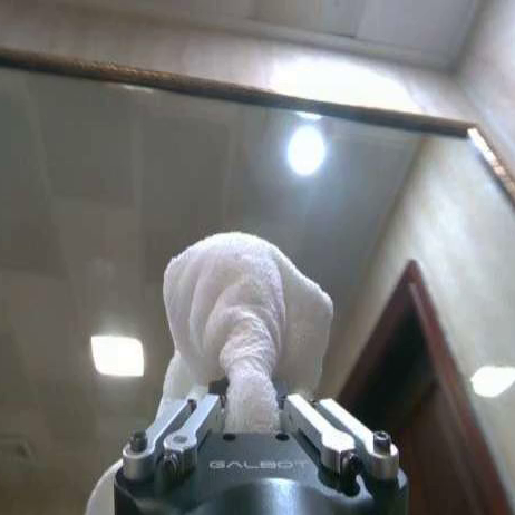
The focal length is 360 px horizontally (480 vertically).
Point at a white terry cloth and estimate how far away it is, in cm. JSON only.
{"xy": [249, 320], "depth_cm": 19.4}
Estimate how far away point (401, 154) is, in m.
1.10
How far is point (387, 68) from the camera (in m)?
0.92
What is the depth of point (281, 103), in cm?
71.6
